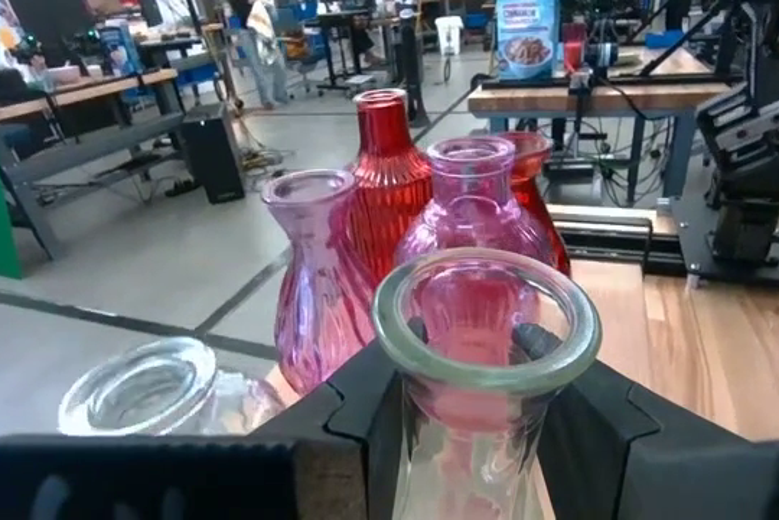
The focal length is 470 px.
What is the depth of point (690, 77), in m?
1.451
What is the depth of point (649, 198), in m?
2.454
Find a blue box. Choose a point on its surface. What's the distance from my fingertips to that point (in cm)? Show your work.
Where the fingertips would meet: at (472, 345), depth ≈ 11.0 cm
Blue box: at (525, 36), depth ≈ 160.2 cm
Ahead = object depth − fingertip depth = 160.2 − 11.0 = 149.2 cm
Right of the fingertips ≈ 32.5 cm
Down from the fingertips ≈ -80.2 cm
Distance = √(ahead² + right² + down²) = √(149.2² + 32.5² + (-80.2)²) = 172.5 cm
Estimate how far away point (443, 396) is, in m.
0.073
